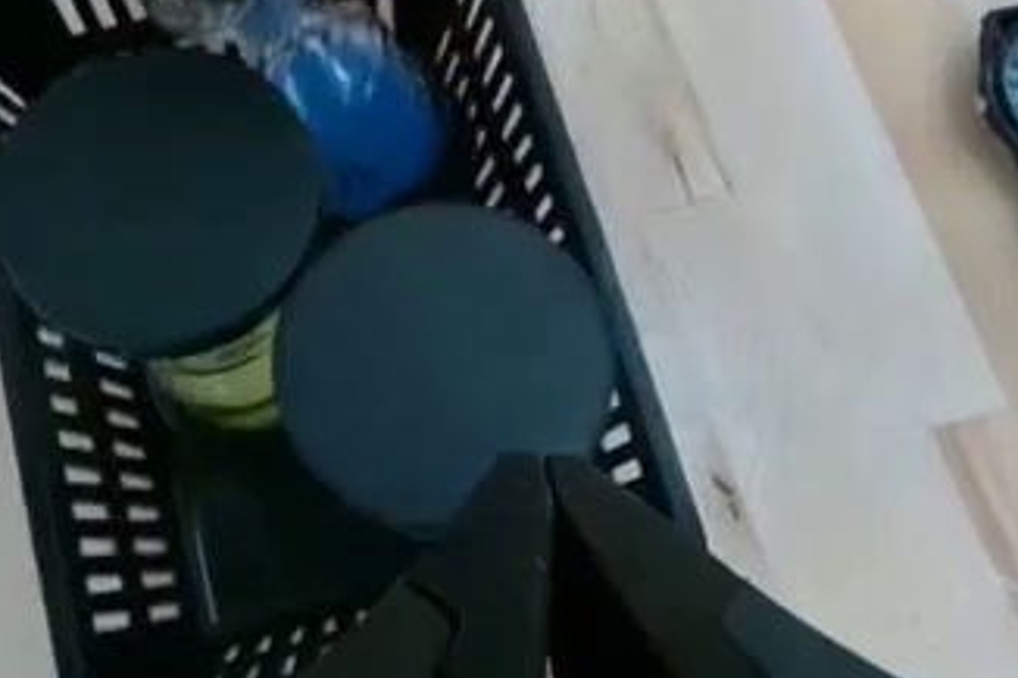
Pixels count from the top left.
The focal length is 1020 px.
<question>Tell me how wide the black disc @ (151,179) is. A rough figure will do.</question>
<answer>Around 4 centimetres across.</answer>
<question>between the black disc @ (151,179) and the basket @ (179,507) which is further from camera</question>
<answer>The basket is the more distant one.</answer>
